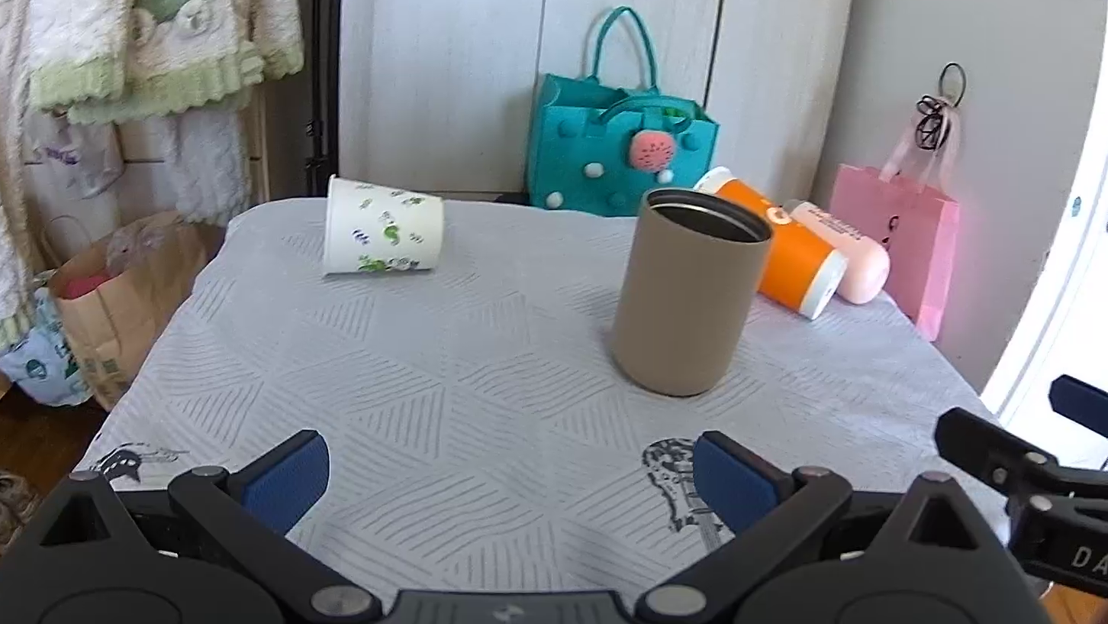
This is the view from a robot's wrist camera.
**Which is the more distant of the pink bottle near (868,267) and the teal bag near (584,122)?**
teal bag

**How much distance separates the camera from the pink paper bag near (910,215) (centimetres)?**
80.9

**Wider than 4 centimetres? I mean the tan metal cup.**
Yes

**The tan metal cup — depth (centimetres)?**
26.5

